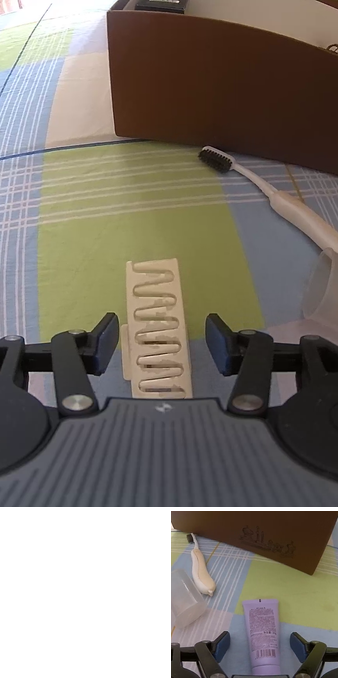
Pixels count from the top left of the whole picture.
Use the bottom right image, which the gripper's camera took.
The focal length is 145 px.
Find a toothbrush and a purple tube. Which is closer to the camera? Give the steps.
Toothbrush: pixel (200, 565), depth ≈ 20.2 cm
Purple tube: pixel (263, 631), depth ≈ 14.6 cm
Compare the depths: 14.6 < 20.2
Answer: purple tube
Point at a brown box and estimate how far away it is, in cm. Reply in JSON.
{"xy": [253, 524], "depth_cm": 18.1}
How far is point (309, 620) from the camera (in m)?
0.173
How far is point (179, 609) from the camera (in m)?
0.155
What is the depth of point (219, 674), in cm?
5.9
